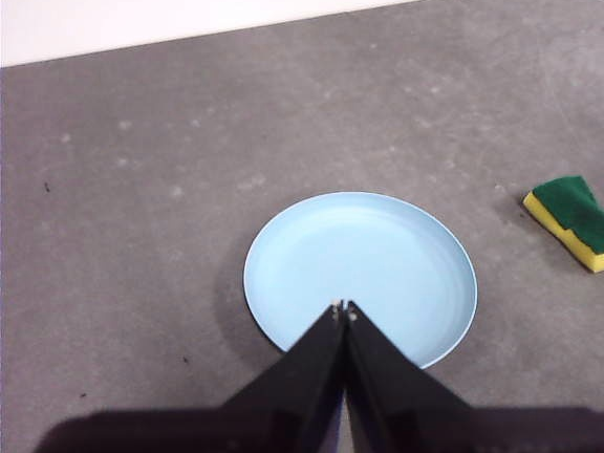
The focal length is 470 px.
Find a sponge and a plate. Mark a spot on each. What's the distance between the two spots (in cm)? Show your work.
Sponge: at (585, 222), depth ≈ 47.5 cm
Plate: at (362, 271), depth ≈ 44.3 cm
Offset in the image plane ≈ 22.7 cm
Depth offset = 47.5 - 44.3 = 3.2 cm
Distance = √(offset in the image plane² + depth offset²) = √(22.7² + 3.2²) = 22.9 cm
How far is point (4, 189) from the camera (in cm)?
49.3
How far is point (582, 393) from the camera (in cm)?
37.9
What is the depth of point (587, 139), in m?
0.627
